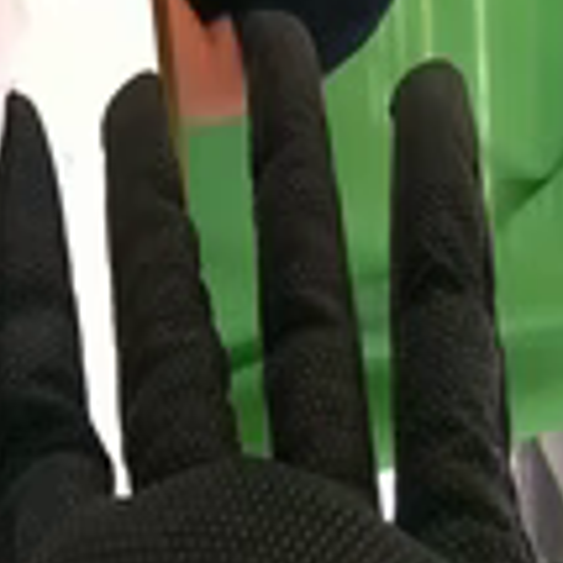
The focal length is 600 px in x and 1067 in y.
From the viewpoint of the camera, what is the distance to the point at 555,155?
1430 mm

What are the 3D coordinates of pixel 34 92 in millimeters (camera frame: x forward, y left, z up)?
(246, 106, 46)

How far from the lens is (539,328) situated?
1.523m

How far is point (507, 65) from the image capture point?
137.8cm

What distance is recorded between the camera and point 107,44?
33.7 cm

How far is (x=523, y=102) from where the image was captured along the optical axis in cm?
139.5

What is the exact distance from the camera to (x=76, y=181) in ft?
0.935

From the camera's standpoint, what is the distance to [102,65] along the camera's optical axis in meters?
0.325

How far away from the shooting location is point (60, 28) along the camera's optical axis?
0.899ft

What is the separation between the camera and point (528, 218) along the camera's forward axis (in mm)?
1462
